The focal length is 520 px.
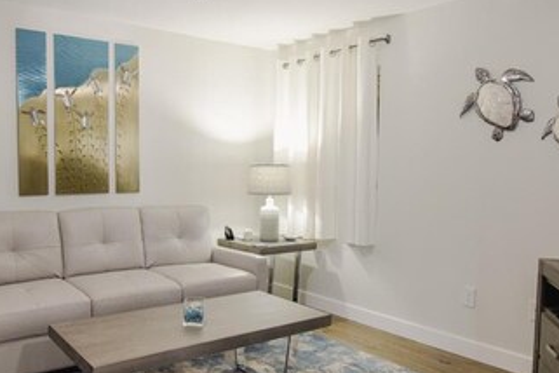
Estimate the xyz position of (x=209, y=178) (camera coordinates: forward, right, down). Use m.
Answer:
(4.59, -0.64, -0.07)

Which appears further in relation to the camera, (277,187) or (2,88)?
(277,187)

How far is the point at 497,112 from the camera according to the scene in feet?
10.8

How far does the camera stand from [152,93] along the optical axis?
418 cm

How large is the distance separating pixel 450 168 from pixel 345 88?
1078mm

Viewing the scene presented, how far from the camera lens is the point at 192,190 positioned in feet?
14.7

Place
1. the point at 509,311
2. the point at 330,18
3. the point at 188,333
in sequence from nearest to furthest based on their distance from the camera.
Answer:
the point at 188,333 → the point at 509,311 → the point at 330,18

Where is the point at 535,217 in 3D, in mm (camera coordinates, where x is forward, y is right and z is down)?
(3143, 1488, 181)

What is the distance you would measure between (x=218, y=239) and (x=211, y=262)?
0.43 meters

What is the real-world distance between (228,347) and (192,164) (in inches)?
92.0

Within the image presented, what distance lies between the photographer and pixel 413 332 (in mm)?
3764

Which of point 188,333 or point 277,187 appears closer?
point 188,333

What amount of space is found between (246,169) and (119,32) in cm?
166

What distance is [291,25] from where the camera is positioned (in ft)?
13.3

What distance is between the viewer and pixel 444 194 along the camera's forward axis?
3.59m

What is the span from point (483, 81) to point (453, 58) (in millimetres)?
276

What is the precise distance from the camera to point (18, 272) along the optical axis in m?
3.25

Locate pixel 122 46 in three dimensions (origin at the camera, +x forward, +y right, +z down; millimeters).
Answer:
(3974, -1240, -1099)

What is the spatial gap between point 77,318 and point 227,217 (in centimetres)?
200

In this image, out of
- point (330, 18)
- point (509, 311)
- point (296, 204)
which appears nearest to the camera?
point (509, 311)

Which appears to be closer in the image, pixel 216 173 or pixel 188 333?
pixel 188 333

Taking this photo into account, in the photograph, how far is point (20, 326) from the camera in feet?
8.87

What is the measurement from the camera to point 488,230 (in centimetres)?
336
